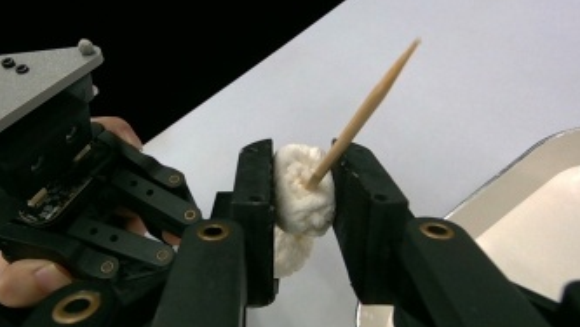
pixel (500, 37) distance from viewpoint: 27.4 cm
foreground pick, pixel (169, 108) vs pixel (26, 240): pixel (26, 240)
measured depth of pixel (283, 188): 9.3 cm
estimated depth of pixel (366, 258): 7.9 cm
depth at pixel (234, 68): 104.2 cm
